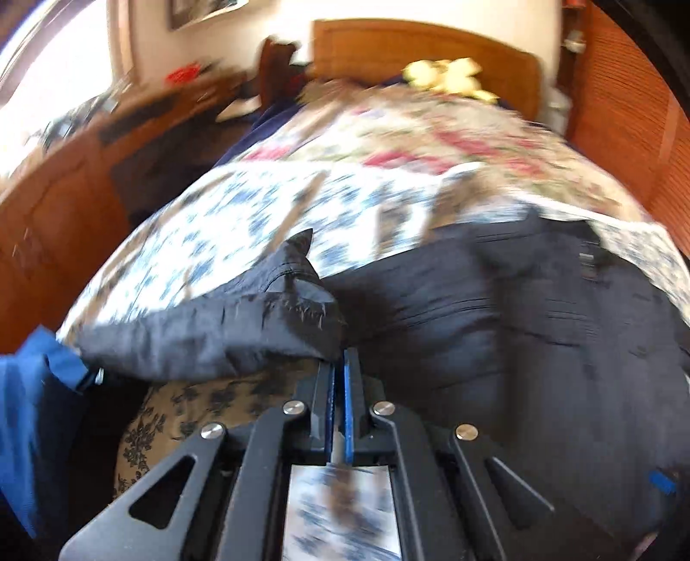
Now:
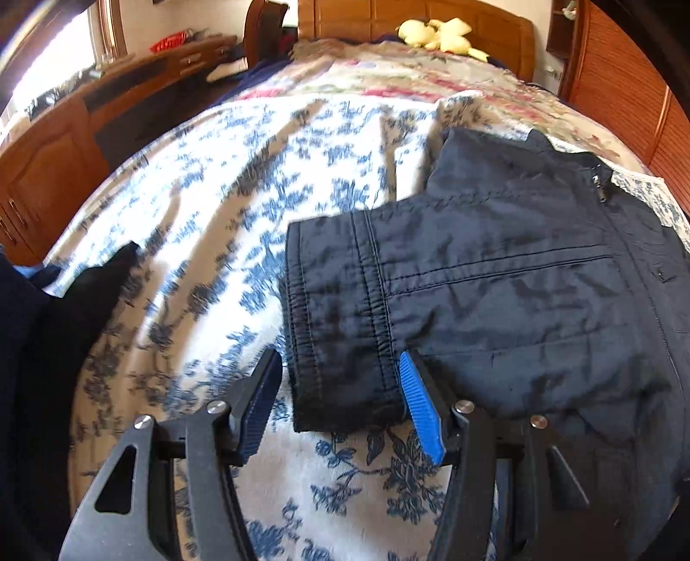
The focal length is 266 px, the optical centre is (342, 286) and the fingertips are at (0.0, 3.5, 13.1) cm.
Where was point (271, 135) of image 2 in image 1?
[274, 226]
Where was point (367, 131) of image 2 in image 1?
[364, 223]
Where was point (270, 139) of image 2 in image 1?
[273, 233]
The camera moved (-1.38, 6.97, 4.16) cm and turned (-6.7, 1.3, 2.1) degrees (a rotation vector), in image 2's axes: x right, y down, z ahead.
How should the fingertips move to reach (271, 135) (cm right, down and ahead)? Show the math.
In image 1: (274, 226)
Lens distortion: too large to triangulate
Estimated depth ≈ 26.7 cm
Right of the camera ≈ -8.4 cm
Down from the camera ≈ -17.8 cm
Offset = (right, down, depth) - fingertips = (-8.4, -17.8, 26.7) - (0.0, 3.5, 13.1) = (-8.4, -21.3, 13.6) cm
Would the fingertips close on that exact spot? no
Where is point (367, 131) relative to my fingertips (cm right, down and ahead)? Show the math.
In image 1: (364, 223)
Lens distortion: too large to triangulate
Estimated depth ≈ 27.1 cm
Right of the camera ≈ 2.8 cm
Down from the camera ≈ -18.1 cm
Offset = (right, down, depth) - fingertips = (2.8, -18.1, 27.1) - (0.0, 3.5, 13.1) = (2.8, -21.6, 14.0) cm
Would the fingertips close on that exact spot? no
